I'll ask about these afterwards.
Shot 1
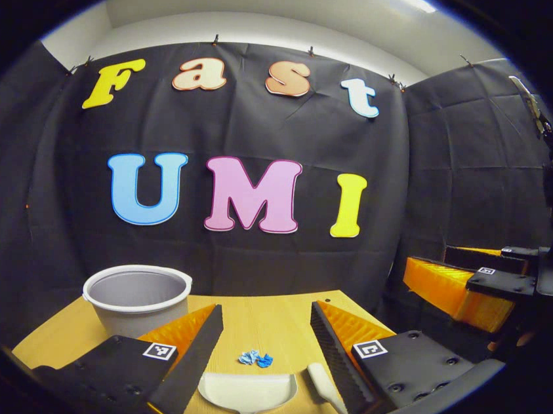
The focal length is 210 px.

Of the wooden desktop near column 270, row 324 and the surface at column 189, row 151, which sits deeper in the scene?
the surface at column 189, row 151
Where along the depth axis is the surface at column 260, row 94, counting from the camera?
30.5 in
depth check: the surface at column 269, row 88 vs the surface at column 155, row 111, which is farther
the surface at column 269, row 88
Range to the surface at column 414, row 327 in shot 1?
26.6 in
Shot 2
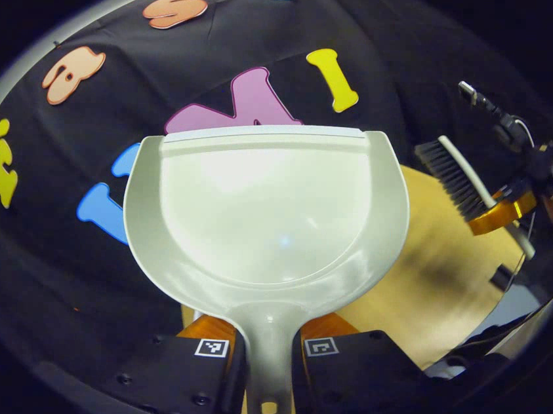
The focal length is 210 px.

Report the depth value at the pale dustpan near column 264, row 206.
6.1 in
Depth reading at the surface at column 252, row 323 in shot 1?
22.3 in
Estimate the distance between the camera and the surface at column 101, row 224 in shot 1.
24.7 in
